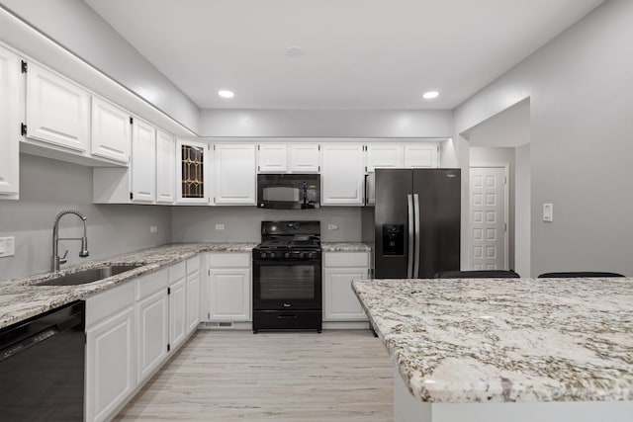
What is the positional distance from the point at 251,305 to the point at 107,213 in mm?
1666

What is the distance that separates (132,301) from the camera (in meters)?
2.05

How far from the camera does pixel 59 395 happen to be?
1438mm

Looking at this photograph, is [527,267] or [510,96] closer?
[510,96]

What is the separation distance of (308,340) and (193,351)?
3.65ft

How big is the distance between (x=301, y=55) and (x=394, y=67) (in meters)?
0.79

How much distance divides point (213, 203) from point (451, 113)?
10.0ft

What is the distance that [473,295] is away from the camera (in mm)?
1148

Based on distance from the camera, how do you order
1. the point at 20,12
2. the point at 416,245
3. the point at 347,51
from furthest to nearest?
the point at 416,245 > the point at 347,51 > the point at 20,12

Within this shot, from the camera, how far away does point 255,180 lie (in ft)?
12.4

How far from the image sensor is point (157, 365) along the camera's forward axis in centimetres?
238

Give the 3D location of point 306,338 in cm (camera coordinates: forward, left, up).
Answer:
(324, 11, -134)

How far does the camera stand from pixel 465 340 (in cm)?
73

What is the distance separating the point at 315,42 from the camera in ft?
7.20

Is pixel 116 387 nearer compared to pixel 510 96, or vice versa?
pixel 116 387

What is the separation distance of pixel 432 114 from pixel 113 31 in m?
3.18

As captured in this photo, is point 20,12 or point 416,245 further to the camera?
point 416,245

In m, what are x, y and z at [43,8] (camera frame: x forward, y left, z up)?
(1.52, 1.34, 0.99)

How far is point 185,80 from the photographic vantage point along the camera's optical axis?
283 cm

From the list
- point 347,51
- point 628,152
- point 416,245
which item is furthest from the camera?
point 416,245

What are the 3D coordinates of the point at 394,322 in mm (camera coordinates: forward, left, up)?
(858, -215, -310)

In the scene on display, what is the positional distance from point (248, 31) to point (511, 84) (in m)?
2.16

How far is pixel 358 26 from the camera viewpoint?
202cm
